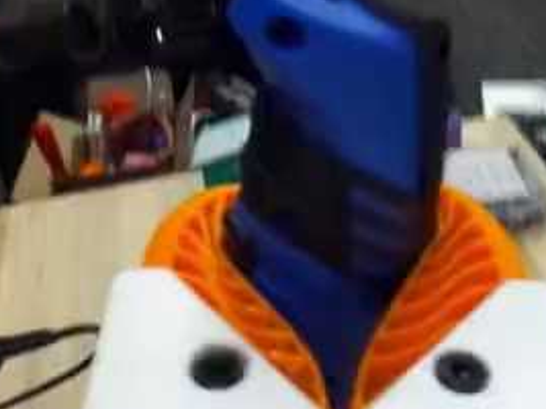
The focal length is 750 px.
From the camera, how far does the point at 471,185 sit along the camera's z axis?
0.924m

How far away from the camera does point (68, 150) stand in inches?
50.73

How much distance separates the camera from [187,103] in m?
1.342

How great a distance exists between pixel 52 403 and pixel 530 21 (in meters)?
3.277

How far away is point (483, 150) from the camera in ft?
3.231

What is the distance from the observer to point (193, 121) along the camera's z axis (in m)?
1.305

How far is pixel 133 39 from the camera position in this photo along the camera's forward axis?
10.655 feet

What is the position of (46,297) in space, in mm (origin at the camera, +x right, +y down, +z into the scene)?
(-260, 107, 884)

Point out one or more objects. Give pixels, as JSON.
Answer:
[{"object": "screwdriver", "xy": [340, 170]}]

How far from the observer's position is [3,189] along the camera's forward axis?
238.9 centimetres

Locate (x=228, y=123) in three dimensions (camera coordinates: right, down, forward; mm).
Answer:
(-70, -129, 1187)

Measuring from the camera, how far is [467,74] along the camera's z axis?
3144 mm
